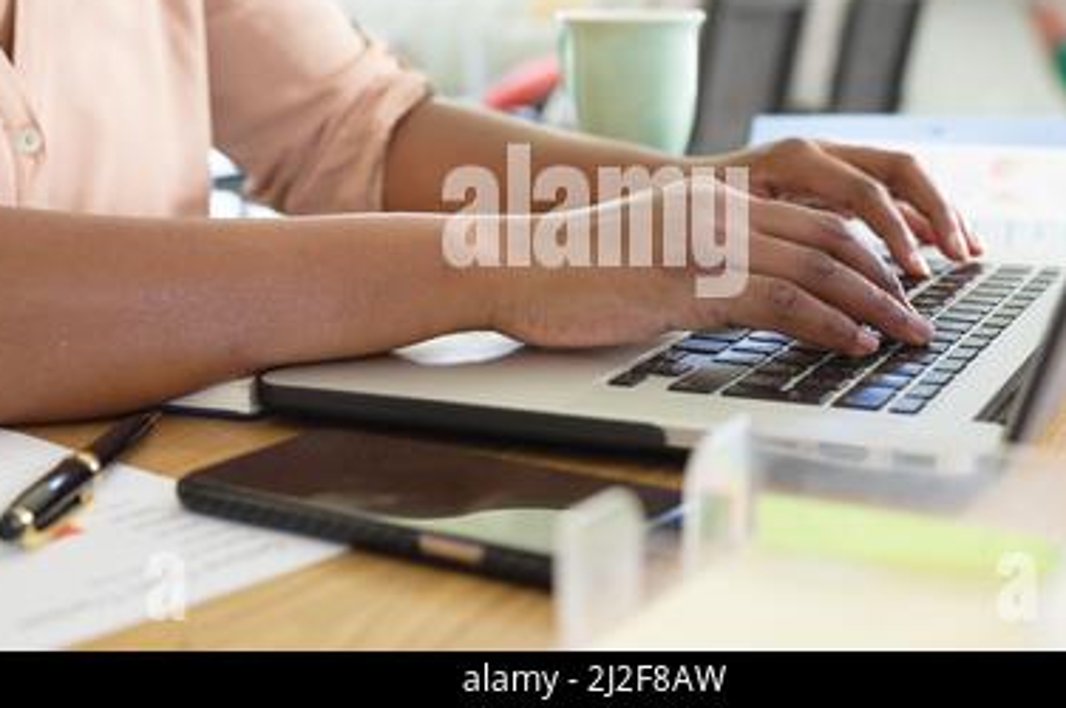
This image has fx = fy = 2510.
What's the distance to the black pen from the camera position? A rough figure will do. -> ~951 millimeters
I need to know if the spot at pixel <401, 128> is closer than 3000 millimeters to the camera. Reply YES or NO. -> YES
How far is the laptop keyboard from where the picture was taken? A rough figure will do. -> ~1049 millimeters
